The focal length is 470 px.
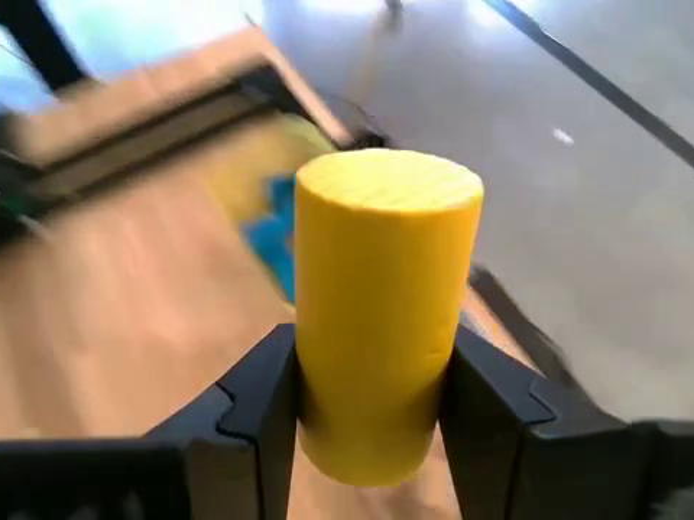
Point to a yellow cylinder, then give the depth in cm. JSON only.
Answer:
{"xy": [383, 312], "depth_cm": 7.1}

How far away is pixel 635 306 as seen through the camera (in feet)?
4.448

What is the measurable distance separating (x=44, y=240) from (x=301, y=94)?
13.56 inches

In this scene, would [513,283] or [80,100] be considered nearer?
[80,100]

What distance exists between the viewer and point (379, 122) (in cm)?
174.4

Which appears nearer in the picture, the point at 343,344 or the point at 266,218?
the point at 343,344

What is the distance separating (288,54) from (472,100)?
778 millimetres

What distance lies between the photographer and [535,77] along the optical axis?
1820mm

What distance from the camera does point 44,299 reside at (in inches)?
18.27

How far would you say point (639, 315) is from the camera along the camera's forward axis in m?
1.343

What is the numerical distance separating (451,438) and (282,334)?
0.038 m

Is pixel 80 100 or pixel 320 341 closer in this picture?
pixel 320 341

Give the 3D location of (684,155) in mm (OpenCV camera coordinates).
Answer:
(1116, -348, 1617)

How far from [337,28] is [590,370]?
164.3cm

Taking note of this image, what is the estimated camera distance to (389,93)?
1814mm

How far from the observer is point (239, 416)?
63mm

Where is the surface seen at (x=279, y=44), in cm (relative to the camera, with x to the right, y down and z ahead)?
(-28.9, -92.1, 197.6)

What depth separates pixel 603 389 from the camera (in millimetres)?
1248
